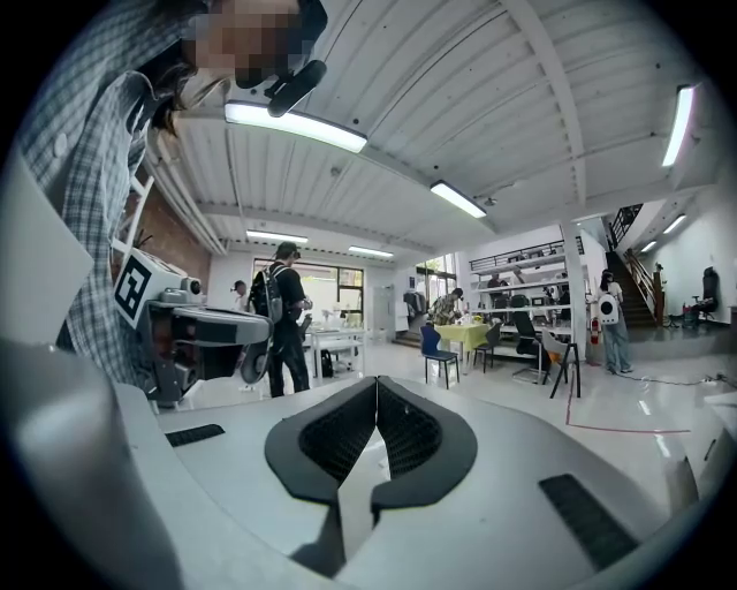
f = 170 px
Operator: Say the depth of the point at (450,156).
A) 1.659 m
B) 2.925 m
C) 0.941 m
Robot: A
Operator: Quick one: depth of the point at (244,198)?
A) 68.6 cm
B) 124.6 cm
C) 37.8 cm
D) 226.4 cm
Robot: D
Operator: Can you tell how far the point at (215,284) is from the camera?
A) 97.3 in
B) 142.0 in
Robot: B
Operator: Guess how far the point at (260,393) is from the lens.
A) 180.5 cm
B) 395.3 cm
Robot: A
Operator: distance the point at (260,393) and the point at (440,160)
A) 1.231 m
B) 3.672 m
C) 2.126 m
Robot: B
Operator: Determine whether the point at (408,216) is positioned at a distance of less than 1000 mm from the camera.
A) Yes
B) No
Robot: B
